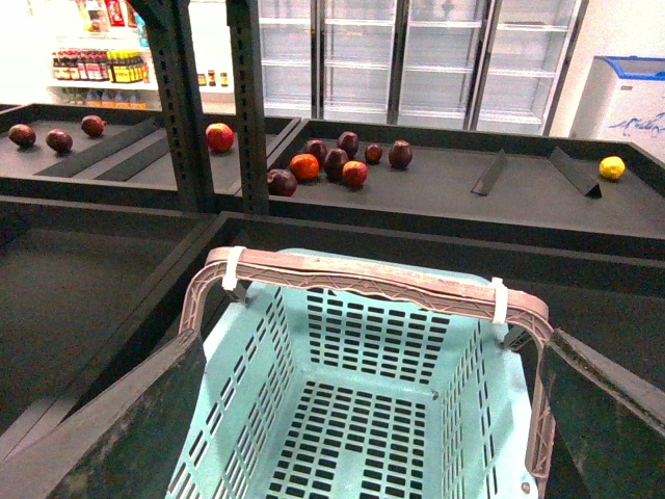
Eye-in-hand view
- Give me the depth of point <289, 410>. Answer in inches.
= 21.8
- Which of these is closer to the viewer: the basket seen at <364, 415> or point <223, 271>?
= point <223, 271>
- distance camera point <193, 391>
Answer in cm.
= 9.4
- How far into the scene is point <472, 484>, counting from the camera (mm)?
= 375
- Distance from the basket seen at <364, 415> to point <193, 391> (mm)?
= 497
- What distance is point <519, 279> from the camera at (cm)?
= 82.8
